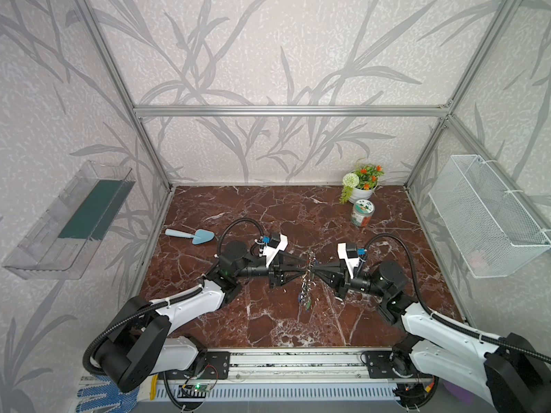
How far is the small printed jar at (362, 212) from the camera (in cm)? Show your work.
Real span ≈ 12.1 cm
Endpoints: (359, 227), (366, 198)
Span in the image = √((366 - 359)² + (227 - 198)²) = 30 px
Focal length ≈ 250 px
Depth = focal length · real span / span in the image = 250 · 12.1 / 30 = 100.8 cm
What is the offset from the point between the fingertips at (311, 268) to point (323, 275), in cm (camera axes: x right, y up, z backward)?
3.3, -1.9, 0.1
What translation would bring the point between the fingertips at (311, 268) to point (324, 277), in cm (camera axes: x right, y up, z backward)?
3.6, -2.4, 0.4
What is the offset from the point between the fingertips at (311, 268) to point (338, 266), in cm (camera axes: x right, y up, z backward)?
6.9, 1.1, 2.2
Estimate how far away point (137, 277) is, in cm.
98.4
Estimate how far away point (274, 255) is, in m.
0.657
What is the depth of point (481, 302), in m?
0.848
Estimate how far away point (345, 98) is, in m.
0.961
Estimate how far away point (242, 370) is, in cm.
74.6
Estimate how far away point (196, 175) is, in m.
1.247
